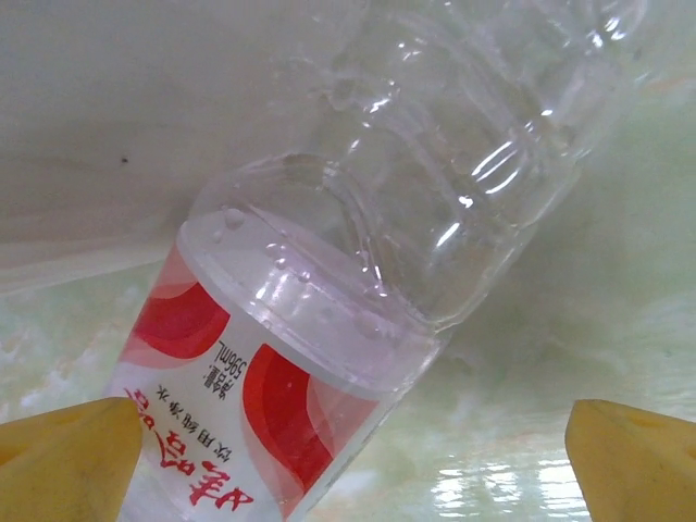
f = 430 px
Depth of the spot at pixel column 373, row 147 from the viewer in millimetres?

The camera is 121 millimetres from the spot at pixel column 373, row 147.

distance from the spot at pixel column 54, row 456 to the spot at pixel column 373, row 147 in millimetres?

About 99 millimetres.

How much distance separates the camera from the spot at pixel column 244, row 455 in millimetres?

Roughly 79 millimetres.

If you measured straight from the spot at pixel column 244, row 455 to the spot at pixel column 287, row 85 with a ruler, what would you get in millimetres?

My estimate is 103 millimetres.

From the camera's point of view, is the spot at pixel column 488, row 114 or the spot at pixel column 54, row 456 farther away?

It would be the spot at pixel column 488, row 114.

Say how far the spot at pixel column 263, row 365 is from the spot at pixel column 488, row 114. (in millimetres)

I'd say 88 millimetres.

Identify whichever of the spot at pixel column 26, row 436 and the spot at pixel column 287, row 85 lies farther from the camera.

Probably the spot at pixel column 287, row 85.

